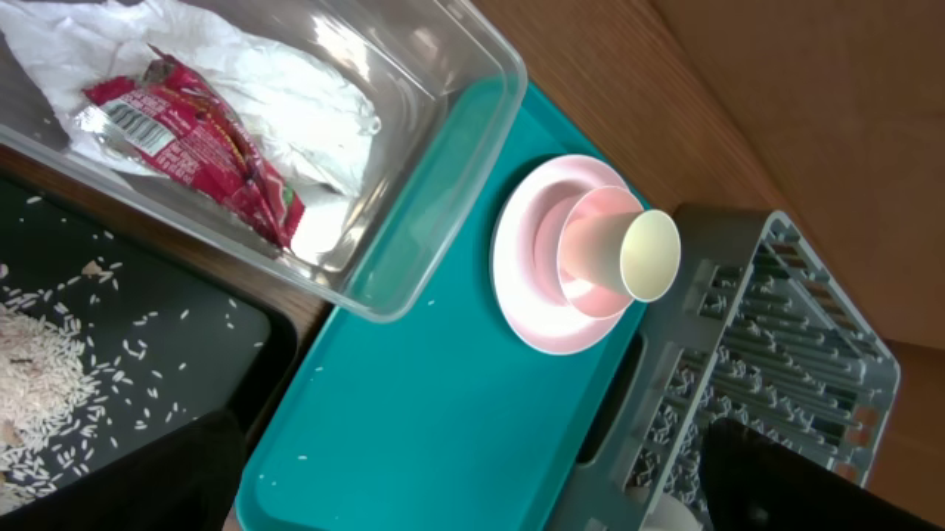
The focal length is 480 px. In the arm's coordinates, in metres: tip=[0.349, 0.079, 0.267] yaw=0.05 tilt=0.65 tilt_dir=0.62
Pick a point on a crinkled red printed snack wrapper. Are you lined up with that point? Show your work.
Crinkled red printed snack wrapper: at (174, 120)
Where the gripper would land if lowered straight down: (257, 272)
Error right in the image ≈ -0.044 m
Error up in the image ≈ 0.089 m
Image right, in the arm's axes = (cos(yaw), sin(yaw)) = (cos(0.05), sin(0.05)) = (0.999, 0.050)
Image up, in the arm's axes = (-sin(yaw), cos(yaw)) = (-0.050, 0.999)
Move = error right · image right + error up · image up = -0.044 · (0.999, 0.050) + 0.089 · (-0.050, 0.999) = (-0.048, 0.087) m
Target = tip + move = (0.349, 0.079) + (-0.048, 0.087) = (0.301, 0.166) m
Distance to move = √((-0.048)² + 0.087²) = 0.099 m
Lined up (within 0.02 m)? 0.099 ≥ 0.02, so no
